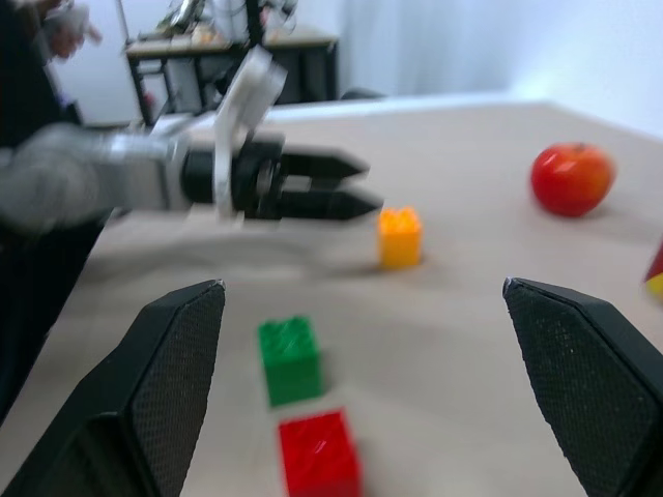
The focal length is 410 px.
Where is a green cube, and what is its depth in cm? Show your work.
Pixel: (288, 347)
Edge pixels: (284, 321), (298, 400)
Size in the image = √((298 - 284)² + (400 - 321)²) = 80 px
Actual size ≈ 4.5 cm
Distance = focal length · actual size / size in the image = 410 · 4.5 / 80 = 23.1 cm
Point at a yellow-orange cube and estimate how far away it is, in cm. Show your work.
Pixel: (399, 227)
Edge pixels: (398, 210), (402, 266)
Size in the image = √((402 - 398)² + (266 - 210)²) = 56 px
Actual size ≈ 4.6 cm
Distance = focal length · actual size / size in the image = 410 · 4.6 / 56 = 33.7 cm
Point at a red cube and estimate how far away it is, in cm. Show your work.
Pixel: (321, 465)
Edge pixels: (282, 465), (355, 452)
Size in the image = √((355 - 282)² + (465 - 452)²) = 74 px
Actual size ≈ 3.1 cm
Distance = focal length · actual size / size in the image = 410 · 3.1 / 74 = 17.2 cm
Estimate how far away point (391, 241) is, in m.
0.329
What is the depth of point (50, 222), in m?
0.309
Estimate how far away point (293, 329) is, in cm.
23.1
